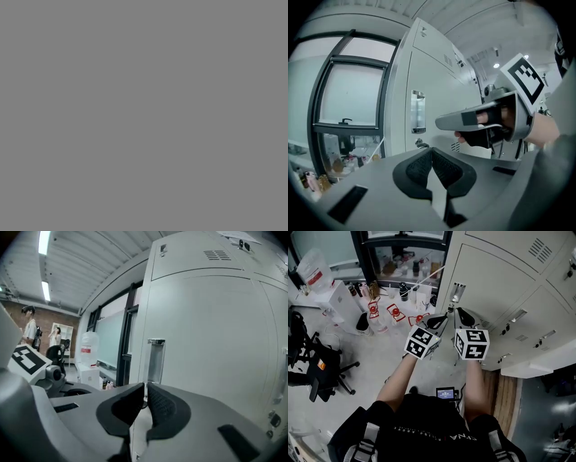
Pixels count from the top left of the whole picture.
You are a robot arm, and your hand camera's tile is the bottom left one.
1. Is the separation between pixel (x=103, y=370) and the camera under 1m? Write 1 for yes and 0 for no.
0
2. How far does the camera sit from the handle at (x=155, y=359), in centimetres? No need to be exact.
About 15cm
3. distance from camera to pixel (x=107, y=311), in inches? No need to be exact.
About 83in
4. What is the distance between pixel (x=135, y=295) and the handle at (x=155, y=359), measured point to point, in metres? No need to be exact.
About 1.70m
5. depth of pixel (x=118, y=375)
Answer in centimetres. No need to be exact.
About 128cm
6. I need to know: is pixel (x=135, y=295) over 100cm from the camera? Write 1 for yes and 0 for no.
1
